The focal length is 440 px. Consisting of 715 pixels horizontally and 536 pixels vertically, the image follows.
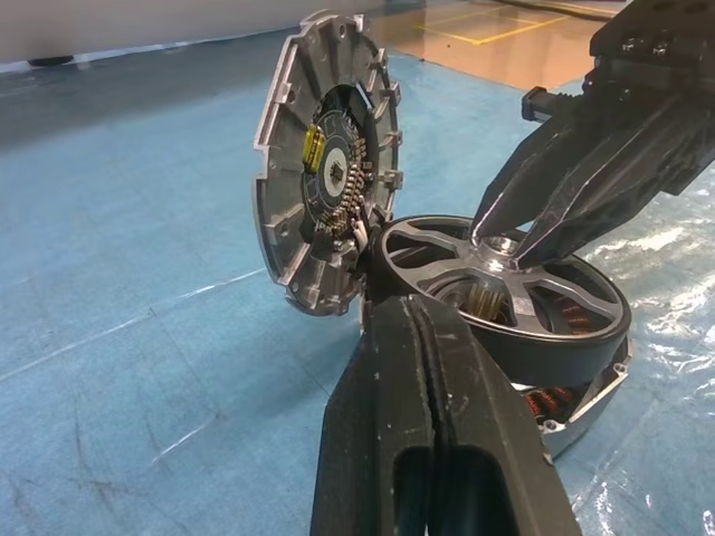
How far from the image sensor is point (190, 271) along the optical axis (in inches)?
8.90

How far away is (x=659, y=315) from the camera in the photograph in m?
0.20

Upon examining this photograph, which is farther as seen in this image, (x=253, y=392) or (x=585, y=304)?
(x=253, y=392)

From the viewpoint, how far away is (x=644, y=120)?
0.453 feet

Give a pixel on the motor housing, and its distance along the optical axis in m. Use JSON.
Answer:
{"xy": [580, 394], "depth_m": 0.136}

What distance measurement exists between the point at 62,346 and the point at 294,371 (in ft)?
0.33

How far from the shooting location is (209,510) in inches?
5.38

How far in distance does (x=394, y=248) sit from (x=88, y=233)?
0.635ft

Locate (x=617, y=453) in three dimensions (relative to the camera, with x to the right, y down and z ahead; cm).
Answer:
(8.9, 6.3, 15.0)

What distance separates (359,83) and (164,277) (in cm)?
14.6

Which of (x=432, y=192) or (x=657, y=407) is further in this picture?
(x=432, y=192)

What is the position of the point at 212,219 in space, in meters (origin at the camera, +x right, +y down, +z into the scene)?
(-0.086, -0.030, 0.261)

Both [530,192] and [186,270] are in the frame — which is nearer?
[530,192]

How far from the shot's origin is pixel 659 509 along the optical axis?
0.14 m

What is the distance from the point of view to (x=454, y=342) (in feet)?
0.25

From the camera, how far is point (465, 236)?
152 millimetres

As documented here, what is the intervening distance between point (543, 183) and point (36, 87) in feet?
1.61

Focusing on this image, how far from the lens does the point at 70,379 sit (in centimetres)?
17.4
